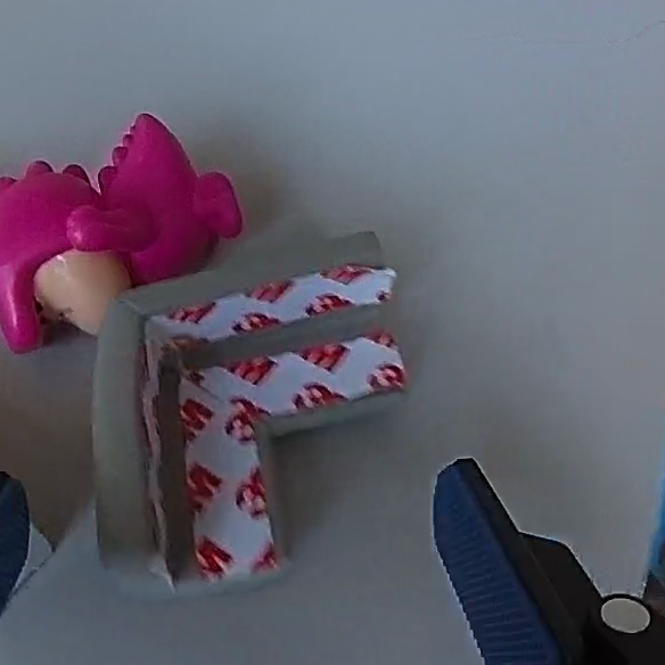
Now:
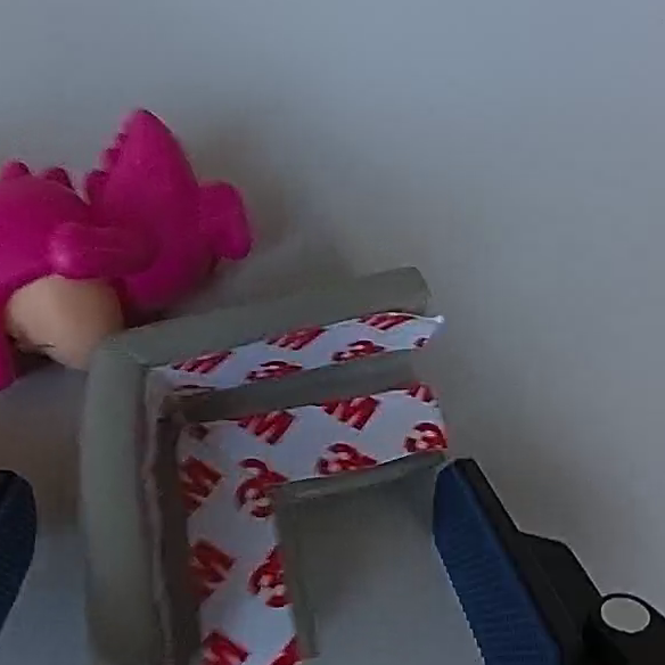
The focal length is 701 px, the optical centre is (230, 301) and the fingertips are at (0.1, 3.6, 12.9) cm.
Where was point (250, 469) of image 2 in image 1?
[237, 405]
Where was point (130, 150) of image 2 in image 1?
[135, 148]
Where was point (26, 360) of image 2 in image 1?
[51, 327]
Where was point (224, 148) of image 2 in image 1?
[221, 148]
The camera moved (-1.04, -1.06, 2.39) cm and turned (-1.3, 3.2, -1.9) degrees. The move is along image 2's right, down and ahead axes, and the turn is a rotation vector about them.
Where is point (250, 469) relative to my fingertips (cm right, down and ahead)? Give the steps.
In image 1: (237, 405)
Lens distortion: small
Without the rotation = (237, 405) rotated by (1.3, -3.2, 1.9) degrees = (195, 388)
Disparity in y = 388 - 469 = -81 px
Pixels from centre = 388 - 301 = 87 px
Depth = (focal length × move down - pixels from centre × move ahead) / disparity = (701 × (-1.06) - 87 × 2.39) / (-81) = (-743.06 - 207.93) / (-81) = -950.99 / (-81) = 11.7 cm
Right of the camera = (x - centre x) × depth / focal length = (250 - 230) × 11.7 / 701 = 0.3 cm
Down from the camera = (y - centre y) × depth / focal length = (469 - 301) × 11.7 / 701 = 2.8 cm
From the fingertips = (right, down, depth) - fingertips = (0.3, 2.8, 11.7) - (0.1, 3.6, 12.9) = (0.2, -0.8, -1.2) cm
Is that point where the fingertips would close? maybe
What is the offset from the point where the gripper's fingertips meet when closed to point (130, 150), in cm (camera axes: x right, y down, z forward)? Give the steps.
In image 1: (135, 148)
Lens distortion: small
Without the rotation = (135, 148) rotated by (1.3, -3.2, 1.9) degrees = (100, 126)
Disparity in x = 100 - 130 = -30 px
Pixels from centre = 100 - 230 = -130 px
Depth = (focal length × move right - pixels from centre × move ahead) / disparity = (701 × (-1.04) - (-130) × 2.39) / (-30) = (-729.04 - (-310.7)) / (-30) = -418.34 / (-30) = 13.9 cm
Right of the camera = (x - centre x) × depth / focal length = (130 - 230) × 13.9 / 701 = -2.0 cm
Down from the camera = (y - centre y) × depth / focal length = (150 - 301) × 13.9 / 701 = -3.0 cm
From the fingertips = (right, down, depth) - fingertips = (-2.0, -3.0, 13.9) - (0.1, 3.6, 12.9) = (-2.1, -6.6, 1.0) cm
Is that point where the fingertips would close? no
